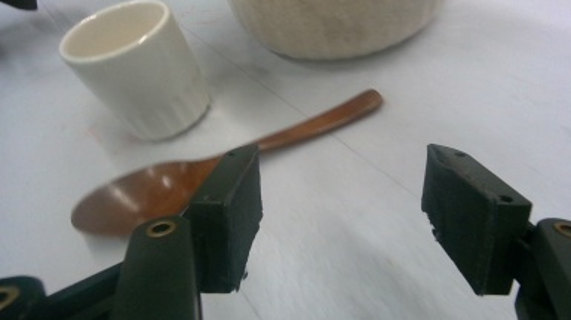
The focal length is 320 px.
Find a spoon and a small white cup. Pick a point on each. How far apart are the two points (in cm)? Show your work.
Spoon: at (152, 193), depth ~ 18.2 cm
Small white cup: at (125, 51), depth ~ 16.3 cm
Offset in the image plane ~ 7.5 cm
Depth offset = 18.2 - 16.3 = 1.9 cm
Straight-line distance = sqrt(offset in the image plane**2 + depth offset**2) = sqrt(7.5**2 + 1.9**2) = 7.7 cm
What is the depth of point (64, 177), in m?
0.210
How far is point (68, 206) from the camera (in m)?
0.194
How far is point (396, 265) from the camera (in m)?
0.143
